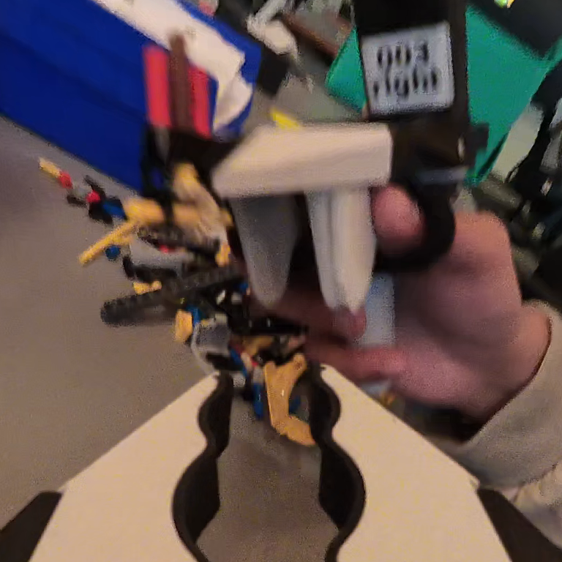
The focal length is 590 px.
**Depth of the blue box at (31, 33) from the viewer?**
44.3 centimetres

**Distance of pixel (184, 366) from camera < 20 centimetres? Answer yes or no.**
no

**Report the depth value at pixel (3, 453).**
21.9 centimetres

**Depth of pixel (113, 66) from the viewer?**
44.3 centimetres

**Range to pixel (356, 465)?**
9.6 centimetres

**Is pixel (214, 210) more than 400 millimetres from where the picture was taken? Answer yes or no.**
no

